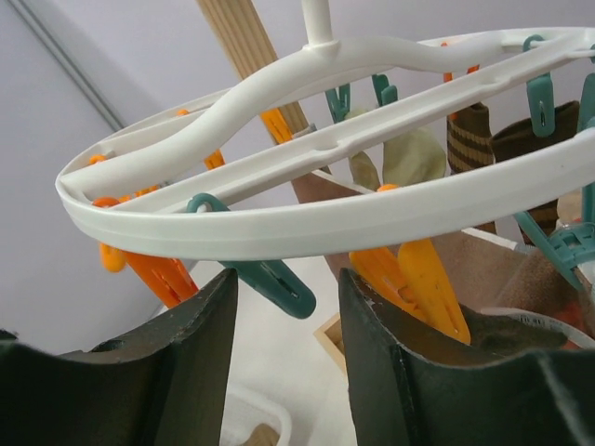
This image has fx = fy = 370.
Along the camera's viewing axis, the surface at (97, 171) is 164 mm out.
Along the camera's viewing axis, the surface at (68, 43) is 787 mm out.
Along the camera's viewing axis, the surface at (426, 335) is 82 mm out.
